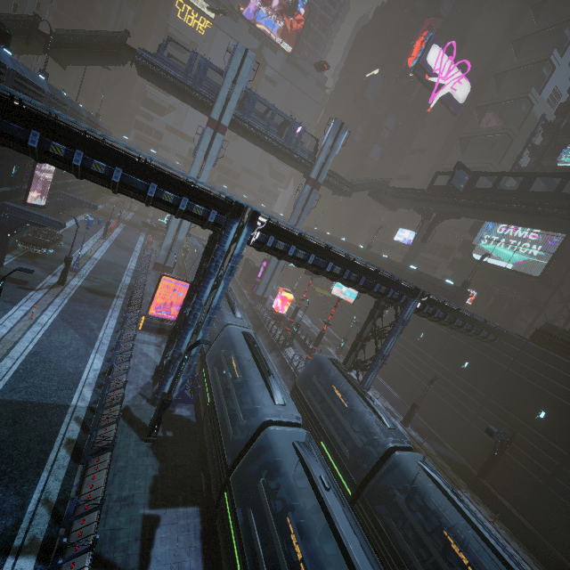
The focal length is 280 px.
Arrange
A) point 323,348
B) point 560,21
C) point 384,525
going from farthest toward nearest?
point 560,21, point 323,348, point 384,525

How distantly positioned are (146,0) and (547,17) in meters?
89.5

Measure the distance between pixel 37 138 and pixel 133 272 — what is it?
932 inches

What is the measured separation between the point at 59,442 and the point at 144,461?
352cm

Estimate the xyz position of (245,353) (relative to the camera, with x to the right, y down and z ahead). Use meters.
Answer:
(-2.51, 4.31, 18.02)

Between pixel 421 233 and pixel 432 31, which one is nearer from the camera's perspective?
pixel 421 233

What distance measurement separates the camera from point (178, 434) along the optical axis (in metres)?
14.8

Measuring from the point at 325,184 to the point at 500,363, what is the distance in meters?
32.1

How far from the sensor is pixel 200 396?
1756 cm

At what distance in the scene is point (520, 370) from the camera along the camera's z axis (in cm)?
2430

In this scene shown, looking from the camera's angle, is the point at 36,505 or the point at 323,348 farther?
the point at 323,348

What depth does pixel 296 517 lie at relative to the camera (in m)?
9.88

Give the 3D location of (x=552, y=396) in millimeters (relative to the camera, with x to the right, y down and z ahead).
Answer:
(20777, 8677, 22125)

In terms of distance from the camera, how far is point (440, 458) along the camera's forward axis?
79.4ft

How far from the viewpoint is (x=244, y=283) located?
4628 cm

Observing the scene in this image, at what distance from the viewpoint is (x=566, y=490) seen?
20.1 meters

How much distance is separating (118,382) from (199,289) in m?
6.74

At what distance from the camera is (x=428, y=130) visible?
6288cm

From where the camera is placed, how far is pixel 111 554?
934 centimetres

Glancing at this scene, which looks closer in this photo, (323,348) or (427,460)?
(427,460)

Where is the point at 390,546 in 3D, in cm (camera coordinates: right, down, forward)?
(441, 1093, 1191)

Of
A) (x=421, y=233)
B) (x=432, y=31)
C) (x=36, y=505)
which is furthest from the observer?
(x=432, y=31)

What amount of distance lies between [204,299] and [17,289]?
1574 centimetres
